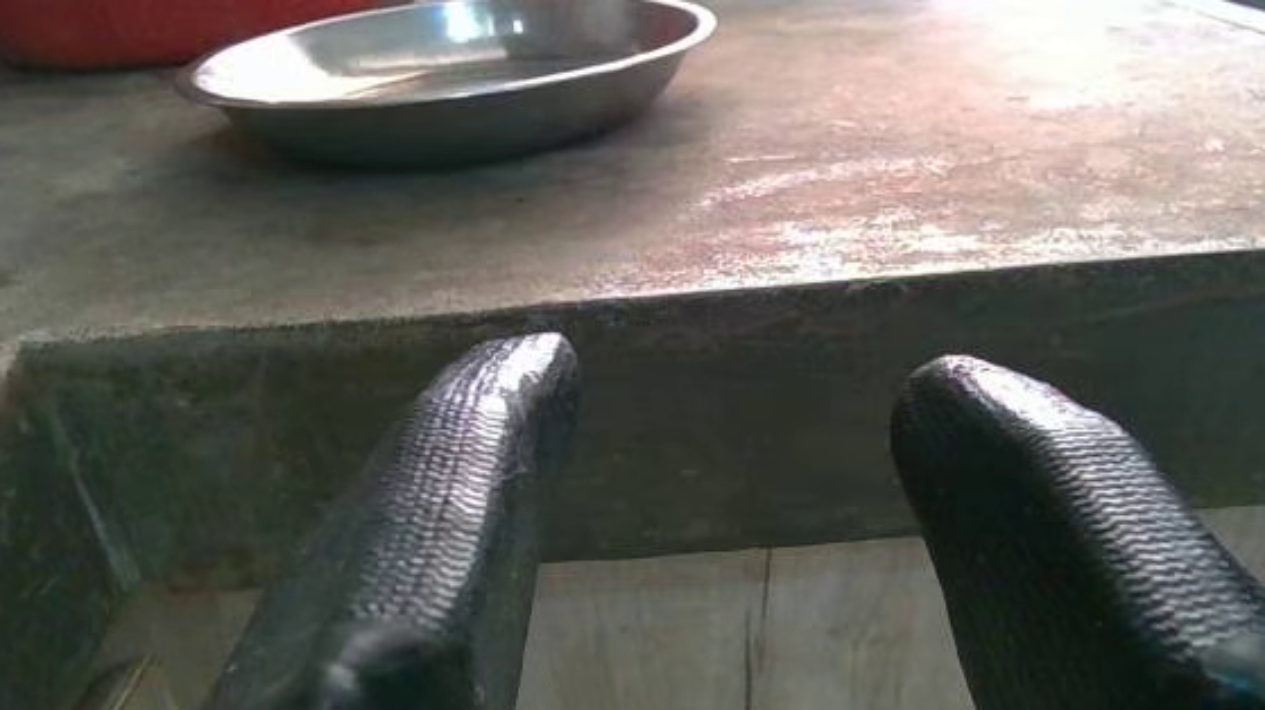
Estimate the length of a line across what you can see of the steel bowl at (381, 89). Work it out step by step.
True span ≈ 14.5 cm
Edge pixels: (208, 105), (679, 62)
Span in the image = √((679 - 208)² + (105 - 62)²) = 473 px
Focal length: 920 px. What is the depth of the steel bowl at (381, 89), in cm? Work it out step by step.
Distance = focal length × true span / span in the image = 920 × 14.5 / 473 = 28.2 cm
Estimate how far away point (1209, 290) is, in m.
0.207
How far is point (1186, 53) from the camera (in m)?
0.367
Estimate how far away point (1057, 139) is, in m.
0.282
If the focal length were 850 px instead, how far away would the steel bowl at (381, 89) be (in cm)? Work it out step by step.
Distance = focal length × true span / span in the image = 850 × 14.5 / 473 = 26.1 cm
